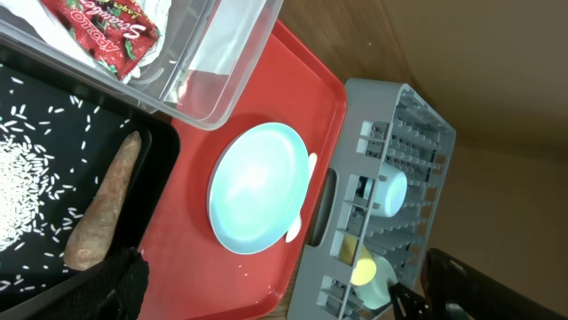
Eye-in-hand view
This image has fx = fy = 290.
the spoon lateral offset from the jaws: 0.7 inches right
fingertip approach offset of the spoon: 12.5 inches
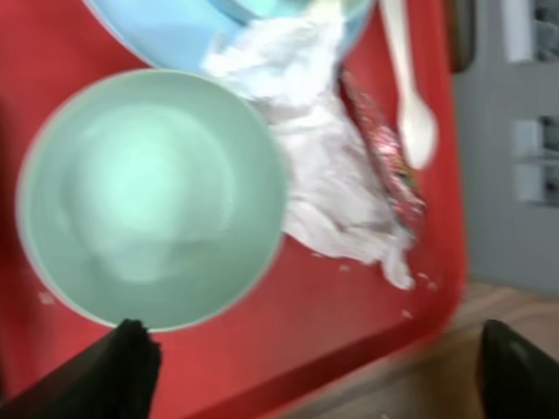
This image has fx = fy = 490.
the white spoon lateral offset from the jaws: 2.7 inches right
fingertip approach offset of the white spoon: 10.1 inches
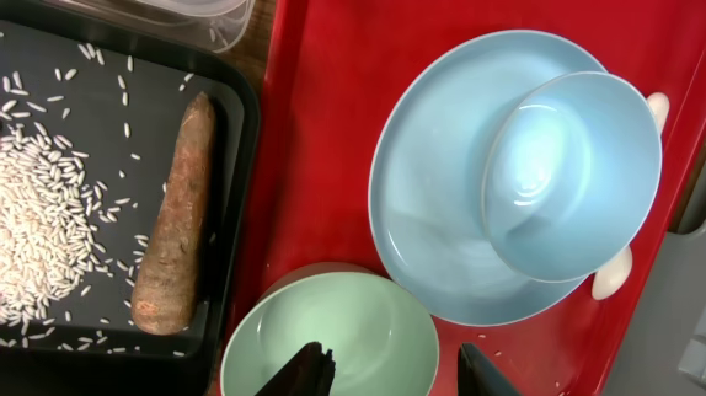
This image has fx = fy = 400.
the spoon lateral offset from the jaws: 6.4 inches right
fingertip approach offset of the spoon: 7.3 inches
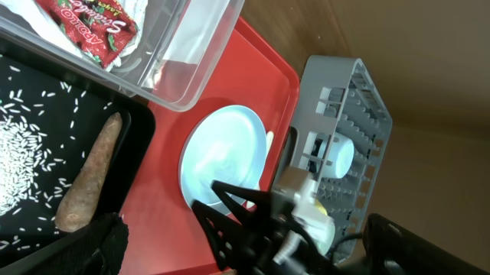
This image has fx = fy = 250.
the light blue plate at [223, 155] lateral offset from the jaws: 1.4 inches left
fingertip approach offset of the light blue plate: 11.1 inches
